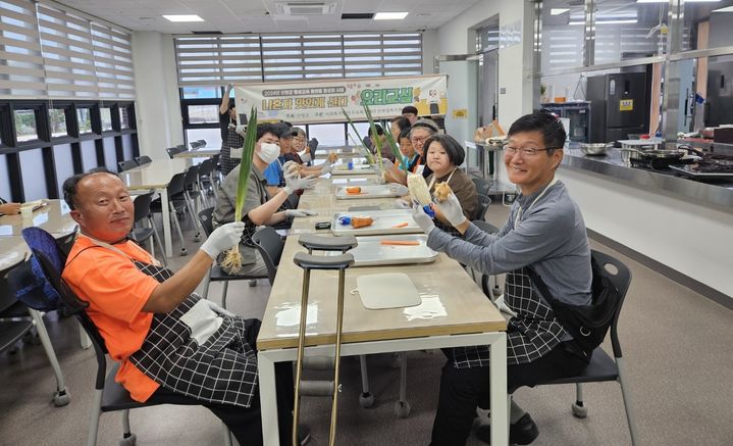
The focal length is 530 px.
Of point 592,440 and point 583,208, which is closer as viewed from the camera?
point 592,440

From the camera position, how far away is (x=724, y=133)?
457cm

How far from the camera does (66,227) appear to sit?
2992 mm

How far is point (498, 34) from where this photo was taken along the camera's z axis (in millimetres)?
8078

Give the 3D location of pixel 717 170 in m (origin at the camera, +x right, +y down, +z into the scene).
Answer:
(2.24, -0.33, 3.40)

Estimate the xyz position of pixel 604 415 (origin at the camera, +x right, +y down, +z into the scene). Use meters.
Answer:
(0.97, 0.79, 2.18)

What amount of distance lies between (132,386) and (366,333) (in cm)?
75

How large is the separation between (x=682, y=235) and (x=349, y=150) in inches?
224

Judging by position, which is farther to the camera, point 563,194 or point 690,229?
point 690,229

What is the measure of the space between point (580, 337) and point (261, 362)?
969 millimetres

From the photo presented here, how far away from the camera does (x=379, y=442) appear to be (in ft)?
6.71

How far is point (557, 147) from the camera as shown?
172 centimetres

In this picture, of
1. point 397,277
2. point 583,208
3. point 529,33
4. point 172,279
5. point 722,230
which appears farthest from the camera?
point 529,33

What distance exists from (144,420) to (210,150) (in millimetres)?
8056

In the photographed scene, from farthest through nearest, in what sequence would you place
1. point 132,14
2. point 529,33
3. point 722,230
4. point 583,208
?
point 132,14, point 529,33, point 583,208, point 722,230

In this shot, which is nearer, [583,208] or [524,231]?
[524,231]

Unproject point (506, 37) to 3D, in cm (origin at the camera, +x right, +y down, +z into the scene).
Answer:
(180, -239, 686)

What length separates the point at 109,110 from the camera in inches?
339

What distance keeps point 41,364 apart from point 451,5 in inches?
282

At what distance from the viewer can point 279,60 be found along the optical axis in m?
10.2

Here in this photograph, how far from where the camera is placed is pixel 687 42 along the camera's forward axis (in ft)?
25.9

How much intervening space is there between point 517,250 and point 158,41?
9.57m

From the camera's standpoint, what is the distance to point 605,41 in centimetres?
918
